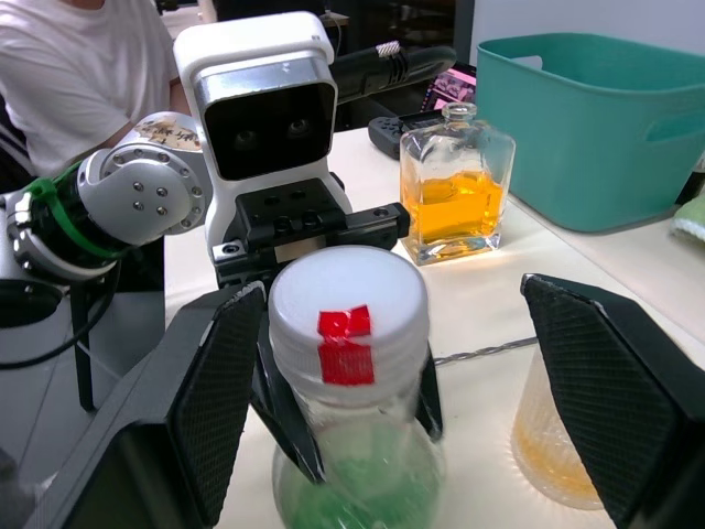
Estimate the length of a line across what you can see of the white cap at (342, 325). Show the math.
Physical size ≈ 3.6 cm
Edge pixels: (270, 325), (429, 325)
Size in pixels = 429 - 270 = 159 px
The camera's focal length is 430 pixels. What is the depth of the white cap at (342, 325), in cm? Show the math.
Distance = focal length * physical size / size in pixels = 430 * 3.6 / 159 = 9.7 cm
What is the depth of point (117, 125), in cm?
89.1
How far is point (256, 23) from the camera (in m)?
0.129
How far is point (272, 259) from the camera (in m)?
0.152
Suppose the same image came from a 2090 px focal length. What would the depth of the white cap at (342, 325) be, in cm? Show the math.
Distance = focal length * physical size / size in pixels = 2090 * 3.6 / 159 = 47.3 cm
